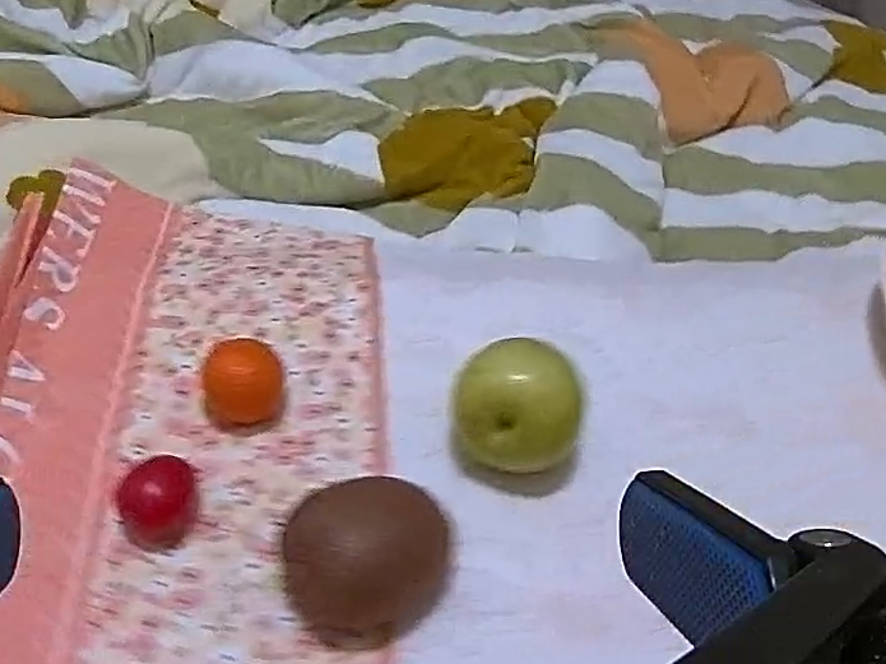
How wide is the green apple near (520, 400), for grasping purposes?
0.052 m.

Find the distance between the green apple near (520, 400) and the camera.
0.355 m.

